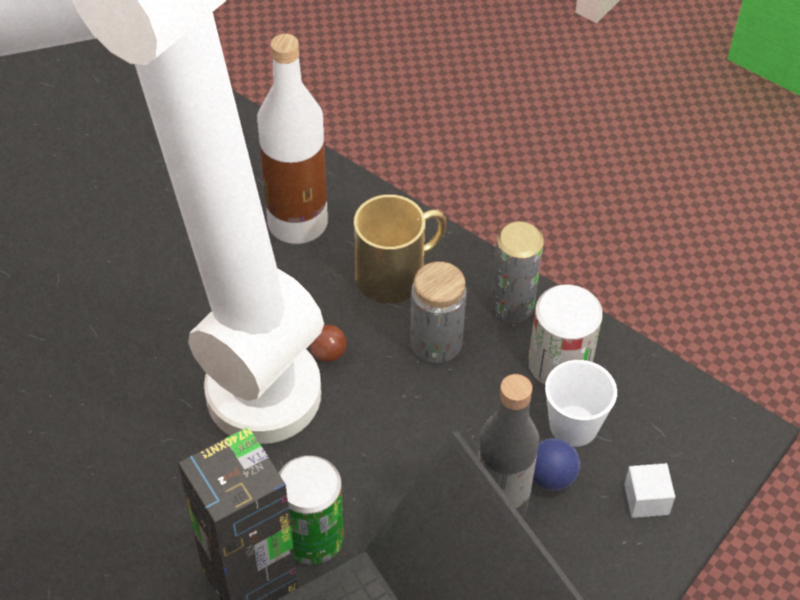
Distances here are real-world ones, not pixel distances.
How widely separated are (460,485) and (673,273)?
1622mm

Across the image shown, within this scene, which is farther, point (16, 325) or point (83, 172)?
point (83, 172)

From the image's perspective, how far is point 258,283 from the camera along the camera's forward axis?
1.44 meters

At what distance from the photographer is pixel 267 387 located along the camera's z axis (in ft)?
4.98

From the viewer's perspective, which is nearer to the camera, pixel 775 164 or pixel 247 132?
pixel 247 132

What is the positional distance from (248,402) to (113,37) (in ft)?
1.70

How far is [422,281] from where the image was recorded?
5.204 ft

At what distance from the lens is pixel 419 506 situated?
145.3 centimetres

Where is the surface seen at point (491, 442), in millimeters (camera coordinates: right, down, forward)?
(92, 143, 1428)

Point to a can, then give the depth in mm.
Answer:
[314,508], 1416 mm

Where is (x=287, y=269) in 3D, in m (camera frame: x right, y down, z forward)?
(-0.139, -0.038, 1.752)

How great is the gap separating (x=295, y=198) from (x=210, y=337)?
0.29 meters

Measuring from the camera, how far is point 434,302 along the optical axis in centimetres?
157.4

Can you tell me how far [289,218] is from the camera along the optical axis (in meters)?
1.74

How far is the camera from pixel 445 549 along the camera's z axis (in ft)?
4.69

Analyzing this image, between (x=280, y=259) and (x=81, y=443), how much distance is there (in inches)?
13.38

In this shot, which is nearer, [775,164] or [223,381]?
[223,381]

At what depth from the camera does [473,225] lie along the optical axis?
3.01 m
